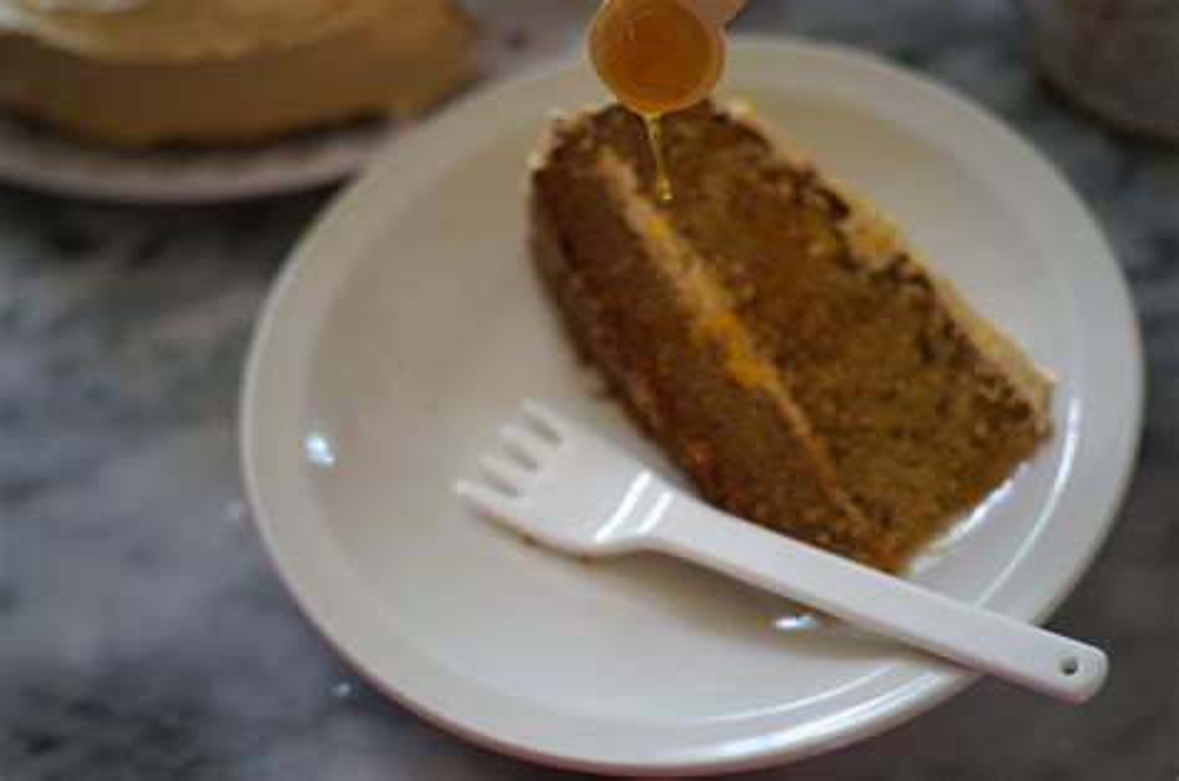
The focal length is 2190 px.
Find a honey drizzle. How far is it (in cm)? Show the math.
Position in the image: (657, 157)
Edge pixels: (650, 115), (665, 202)
Size in pixels = √((665 − 650)² + (202 − 115)²) = 88 px
True size ≈ 1.8 cm
Distance = focal length × true size ÷ size in pixels = 2190 × 1.8 ÷ 88 = 44.8 cm
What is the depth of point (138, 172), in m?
0.527
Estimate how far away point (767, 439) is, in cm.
45.0
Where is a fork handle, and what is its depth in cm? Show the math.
Position in the image: (881, 600)
Edge pixels: (652, 526), (1100, 685)
Size in pixels = √((1100 − 652)² + (685 − 526)²) = 475 px
True size ≈ 8.7 cm
Distance = focal length × true size ÷ size in pixels = 2190 × 8.7 ÷ 475 = 40.1 cm
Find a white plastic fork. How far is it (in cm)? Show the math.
Position in the image: (680, 526)
Edge pixels: (486, 456), (1103, 680)
Size in pixels = √((1103 − 486)² + (680 − 456)²) = 656 px
True size ≈ 12.8 cm
Distance = focal length × true size ÷ size in pixels = 2190 × 12.8 ÷ 656 = 42.7 cm
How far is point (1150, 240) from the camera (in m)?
0.490
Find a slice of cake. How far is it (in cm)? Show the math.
Position in the image: (777, 334)
Edge pixels: (543, 150), (986, 493)
Size in pixels = √((986 − 543)² + (493 − 150)²) = 560 px
True size ≈ 11.7 cm
Distance = focal length × true size ÷ size in pixels = 2190 × 11.7 ÷ 560 = 45.8 cm
